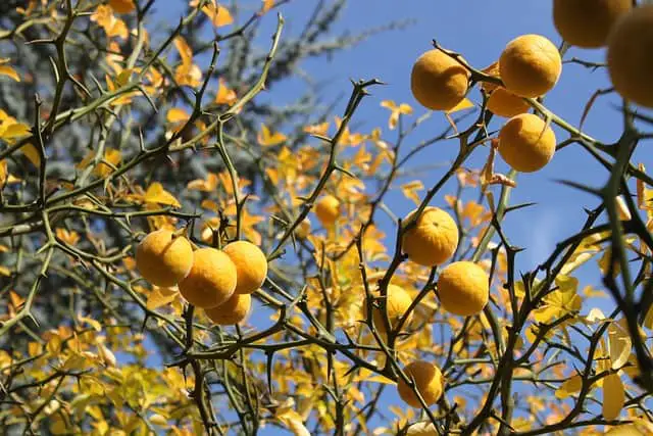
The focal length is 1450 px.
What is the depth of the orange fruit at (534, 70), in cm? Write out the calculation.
Endpoints: (530, 33), (530, 98)
Actual size ~ 4.3 cm
Size in pixels = 98 - 33 = 65 px
Depth = focal length * actual size / size in pixels = 1450 * 4.3 / 65 = 95.9 cm
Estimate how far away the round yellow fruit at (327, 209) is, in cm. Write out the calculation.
Endpoints: (327, 194), (327, 227)
Actual size ~ 3.8 cm
Size in pixels = 227 - 194 = 33 px
Depth = focal length * actual size / size in pixels = 1450 * 3.8 / 33 = 167.0 cm
